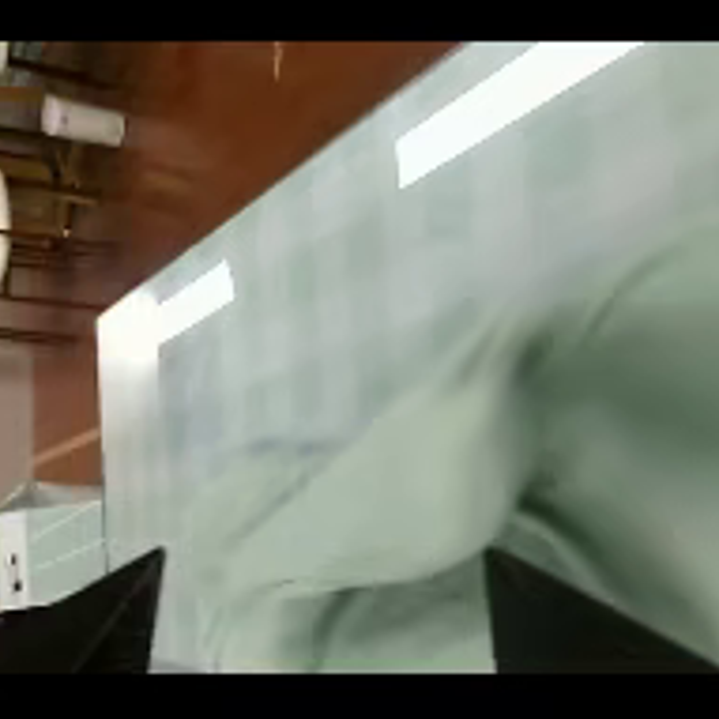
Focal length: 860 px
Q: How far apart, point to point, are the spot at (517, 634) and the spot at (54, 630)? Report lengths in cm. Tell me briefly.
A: roughly 8.9 cm
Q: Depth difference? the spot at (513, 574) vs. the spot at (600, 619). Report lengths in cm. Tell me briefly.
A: 2.5 cm more distance.
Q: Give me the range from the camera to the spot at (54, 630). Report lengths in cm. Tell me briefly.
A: It's roughly 14.2 cm from the lens.
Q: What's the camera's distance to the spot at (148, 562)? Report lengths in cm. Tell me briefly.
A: About 18.0 cm from the camera.
